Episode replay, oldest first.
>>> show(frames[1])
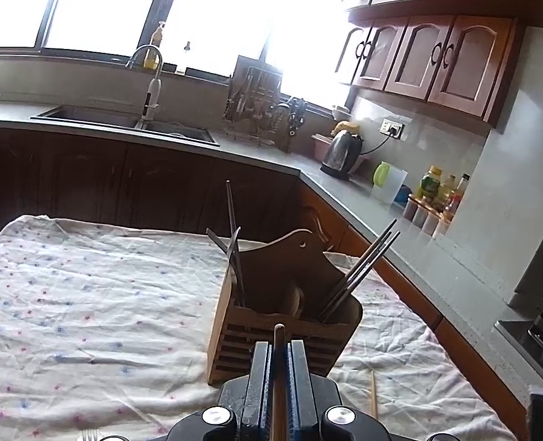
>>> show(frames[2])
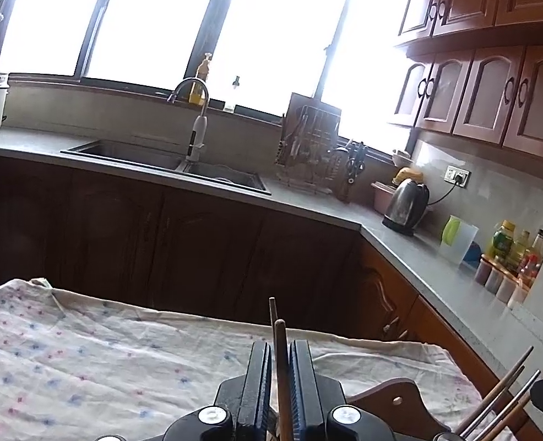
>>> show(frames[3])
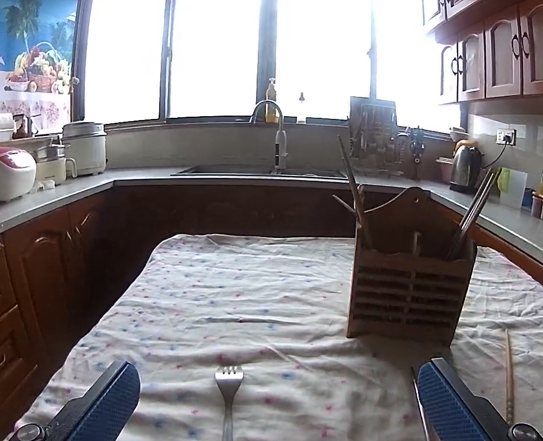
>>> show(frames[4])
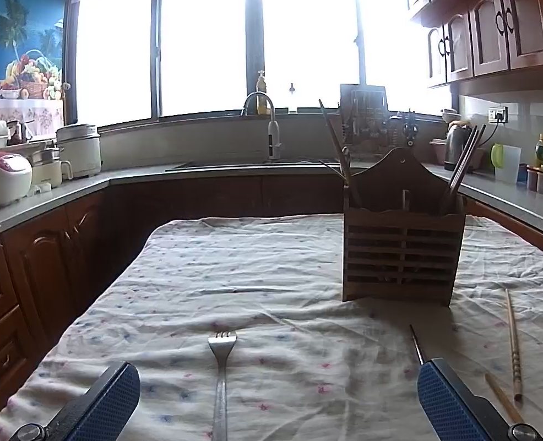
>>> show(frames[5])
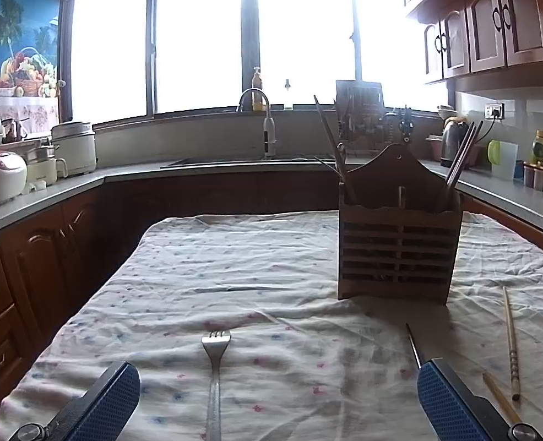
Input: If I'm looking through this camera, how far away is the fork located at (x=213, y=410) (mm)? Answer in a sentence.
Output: That's 229 millimeters.
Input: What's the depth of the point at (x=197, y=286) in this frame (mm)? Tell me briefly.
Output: Around 439 millimeters.
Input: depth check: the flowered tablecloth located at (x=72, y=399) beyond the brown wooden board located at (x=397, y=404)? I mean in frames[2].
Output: Yes
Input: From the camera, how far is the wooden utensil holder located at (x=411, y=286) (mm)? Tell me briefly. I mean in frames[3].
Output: 367 millimeters.
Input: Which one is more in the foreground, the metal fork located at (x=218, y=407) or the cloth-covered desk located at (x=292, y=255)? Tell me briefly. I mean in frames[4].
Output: The metal fork, by the look of it.
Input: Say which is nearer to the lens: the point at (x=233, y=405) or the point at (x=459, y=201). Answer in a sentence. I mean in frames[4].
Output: I'd say the point at (x=233, y=405).
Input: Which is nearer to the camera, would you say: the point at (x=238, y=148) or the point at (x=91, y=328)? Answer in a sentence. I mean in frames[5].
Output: The point at (x=91, y=328) is closer.
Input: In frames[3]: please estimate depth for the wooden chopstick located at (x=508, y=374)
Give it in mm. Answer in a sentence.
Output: It's roughly 297 millimeters from the lens.
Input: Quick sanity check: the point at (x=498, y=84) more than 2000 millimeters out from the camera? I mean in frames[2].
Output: No
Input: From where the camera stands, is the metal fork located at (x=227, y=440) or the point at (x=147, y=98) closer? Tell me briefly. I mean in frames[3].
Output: Closer: the metal fork located at (x=227, y=440)
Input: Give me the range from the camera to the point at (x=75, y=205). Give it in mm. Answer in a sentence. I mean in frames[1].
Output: I'd say 1209 millimeters.
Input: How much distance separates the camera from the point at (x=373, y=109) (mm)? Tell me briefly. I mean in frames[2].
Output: Somewhere near 1875 millimeters.
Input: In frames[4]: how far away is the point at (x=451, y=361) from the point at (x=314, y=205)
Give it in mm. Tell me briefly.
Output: Roughly 1189 millimeters in a straight line.
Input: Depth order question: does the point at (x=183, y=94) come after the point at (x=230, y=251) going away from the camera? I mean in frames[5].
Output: Yes
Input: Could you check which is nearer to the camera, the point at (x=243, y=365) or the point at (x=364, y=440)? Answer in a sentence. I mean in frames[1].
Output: The closer one is the point at (x=364, y=440).
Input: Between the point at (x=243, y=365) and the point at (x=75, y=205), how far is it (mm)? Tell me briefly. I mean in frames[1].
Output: 1168 millimeters
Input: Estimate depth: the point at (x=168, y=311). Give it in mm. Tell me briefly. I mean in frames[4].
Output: Estimated at 385 millimeters.
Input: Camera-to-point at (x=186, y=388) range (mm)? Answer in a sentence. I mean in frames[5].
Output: Its depth is about 253 millimeters.
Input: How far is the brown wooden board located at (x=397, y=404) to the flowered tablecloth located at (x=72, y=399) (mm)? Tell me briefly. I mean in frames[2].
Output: 313 millimeters or so.
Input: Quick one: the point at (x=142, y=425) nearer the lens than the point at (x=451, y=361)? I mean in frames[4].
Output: Yes
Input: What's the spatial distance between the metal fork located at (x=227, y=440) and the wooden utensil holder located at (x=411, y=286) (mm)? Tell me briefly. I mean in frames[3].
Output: Straight line: 261 millimeters.
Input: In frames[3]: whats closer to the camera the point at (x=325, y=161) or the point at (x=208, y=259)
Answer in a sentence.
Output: Pretty sure it's the point at (x=208, y=259).
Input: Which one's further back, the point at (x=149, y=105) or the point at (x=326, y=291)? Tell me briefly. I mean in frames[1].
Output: Looks like the point at (x=149, y=105).
